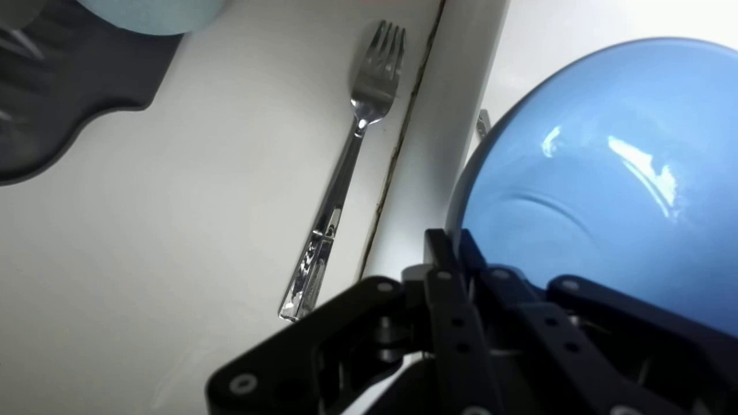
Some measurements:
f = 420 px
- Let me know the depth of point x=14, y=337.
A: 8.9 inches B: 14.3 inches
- A: 8.9 inches
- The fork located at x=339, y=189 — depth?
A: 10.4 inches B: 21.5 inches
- A: 10.4 inches
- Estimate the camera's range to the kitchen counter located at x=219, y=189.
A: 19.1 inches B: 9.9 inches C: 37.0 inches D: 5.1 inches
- B: 9.9 inches
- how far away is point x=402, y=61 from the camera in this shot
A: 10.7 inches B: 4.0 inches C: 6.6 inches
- A: 10.7 inches
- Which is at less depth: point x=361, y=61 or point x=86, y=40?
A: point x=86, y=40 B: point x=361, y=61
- A: point x=86, y=40
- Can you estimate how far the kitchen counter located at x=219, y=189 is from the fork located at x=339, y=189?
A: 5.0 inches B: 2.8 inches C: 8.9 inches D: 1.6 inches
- B: 2.8 inches
